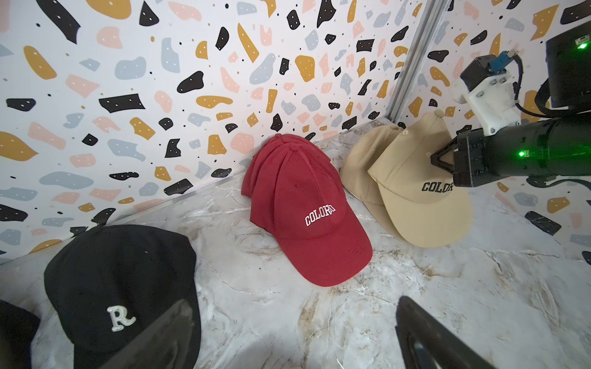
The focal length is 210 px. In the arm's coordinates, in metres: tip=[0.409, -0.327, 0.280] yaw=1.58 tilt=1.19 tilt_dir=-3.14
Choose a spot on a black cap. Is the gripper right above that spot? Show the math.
Black cap: at (120, 274)
Going straight down, the gripper lands at: (289, 359)
Offset right in the image ≈ -0.226 m
Offset up in the image ≈ 0.078 m
Image right, in the arm's axes = (cos(yaw), sin(yaw)) = (cos(1.58), sin(1.58)) = (-0.009, 1.000)
Image up, in the arm's axes = (-sin(yaw), cos(yaw)) = (-1.000, -0.009)
Move = offset right · image right + offset up · image up = -0.226 · (-0.009, 1.000) + 0.078 · (-1.000, -0.009) = (-0.076, -0.227) m
New position = tip + move = (0.409, -0.327) + (-0.076, -0.227) = (0.333, -0.554) m
Distance to move = √((-0.076)² + (-0.227)²) = 0.239 m
Lined up (within 0.02 m)? 0.239 ≥ 0.02, so no
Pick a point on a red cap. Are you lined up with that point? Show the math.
Red cap: at (300, 208)
Going straight down, the gripper lands at: (289, 359)
Offset right in the image ≈ 0.018 m
Offset up in the image ≈ 0.189 m
Image right, in the arm's axes = (cos(yaw), sin(yaw)) = (cos(1.58), sin(1.58)) = (-0.009, 1.000)
Image up, in the arm's axes = (-sin(yaw), cos(yaw)) = (-1.000, -0.009)
Move = offset right · image right + offset up · image up = 0.018 · (-0.009, 1.000) + 0.189 · (-1.000, -0.009) = (-0.189, 0.016) m
New position = tip + move = (0.409, -0.327) + (-0.189, 0.016) = (0.220, -0.311) m
Distance to move = √((-0.189)² + 0.016²) = 0.190 m
Lined up (within 0.02 m)? 0.190 ≥ 0.02, so no
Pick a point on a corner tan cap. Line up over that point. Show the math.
Corner tan cap: at (428, 206)
Going straight down, the gripper lands at: (289, 359)
Offset right in the image ≈ 0.262 m
Offset up in the image ≈ 0.213 m
Image right, in the arm's axes = (cos(yaw), sin(yaw)) = (cos(1.58), sin(1.58)) = (-0.009, 1.000)
Image up, in the arm's axes = (-sin(yaw), cos(yaw)) = (-1.000, -0.009)
Move = offset right · image right + offset up · image up = 0.262 · (-0.009, 1.000) + 0.213 · (-1.000, -0.009) = (-0.215, 0.260) m
New position = tip + move = (0.409, -0.327) + (-0.215, 0.260) = (0.194, -0.067) m
Distance to move = √((-0.215)² + 0.260²) = 0.337 m
Lined up before moving (within 0.02 m)? 0.337 ≥ 0.02, so no
